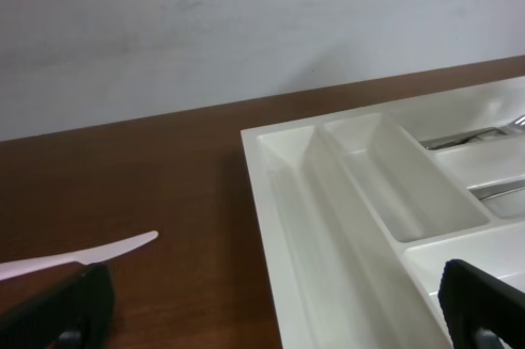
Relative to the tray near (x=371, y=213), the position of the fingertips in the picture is lower.
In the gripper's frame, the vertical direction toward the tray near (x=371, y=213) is down.
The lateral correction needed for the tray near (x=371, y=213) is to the right.
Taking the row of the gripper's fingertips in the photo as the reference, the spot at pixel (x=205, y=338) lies below it.
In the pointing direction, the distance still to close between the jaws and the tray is 0.159 m.
